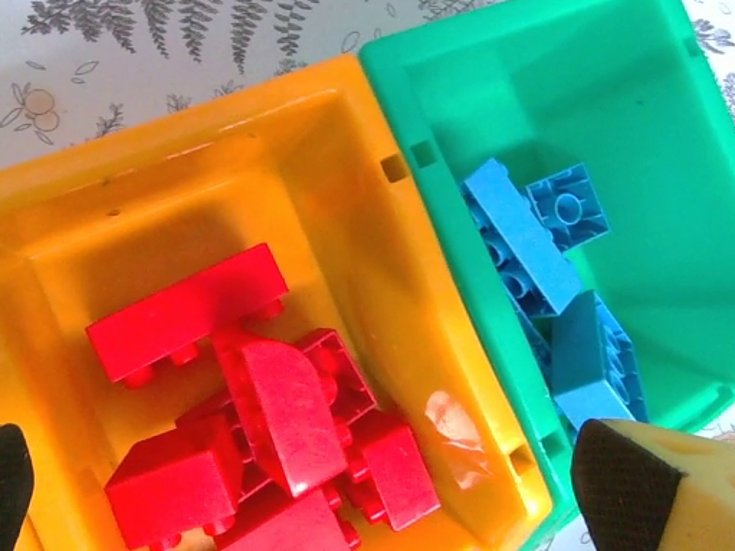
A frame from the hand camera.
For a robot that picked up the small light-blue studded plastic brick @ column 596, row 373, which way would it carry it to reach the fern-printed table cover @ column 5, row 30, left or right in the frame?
Left.

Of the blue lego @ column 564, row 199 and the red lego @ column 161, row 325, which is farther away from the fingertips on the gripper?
The blue lego.

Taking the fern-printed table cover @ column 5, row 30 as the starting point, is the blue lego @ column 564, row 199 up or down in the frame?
Down.

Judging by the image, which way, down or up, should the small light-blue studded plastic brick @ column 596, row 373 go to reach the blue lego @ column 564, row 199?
Up.

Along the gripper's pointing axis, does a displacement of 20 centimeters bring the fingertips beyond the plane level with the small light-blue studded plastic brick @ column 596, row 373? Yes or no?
Yes.

